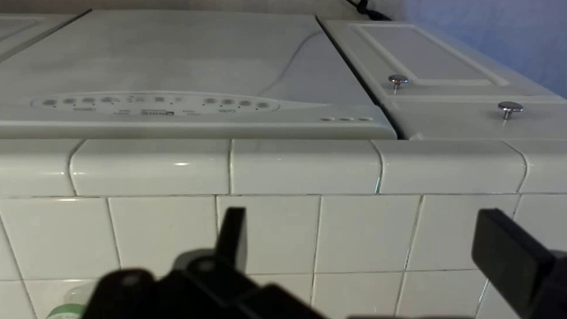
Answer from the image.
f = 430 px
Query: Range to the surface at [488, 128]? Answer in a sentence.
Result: It's roughly 52 cm from the lens.
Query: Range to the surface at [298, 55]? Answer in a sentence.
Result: It's roughly 79 cm from the lens.
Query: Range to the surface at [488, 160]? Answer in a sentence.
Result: It's roughly 45 cm from the lens.
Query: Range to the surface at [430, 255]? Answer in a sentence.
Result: It's roughly 51 cm from the lens.
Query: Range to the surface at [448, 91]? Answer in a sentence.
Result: It's roughly 63 cm from the lens.
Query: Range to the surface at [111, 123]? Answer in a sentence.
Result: It's roughly 48 cm from the lens.
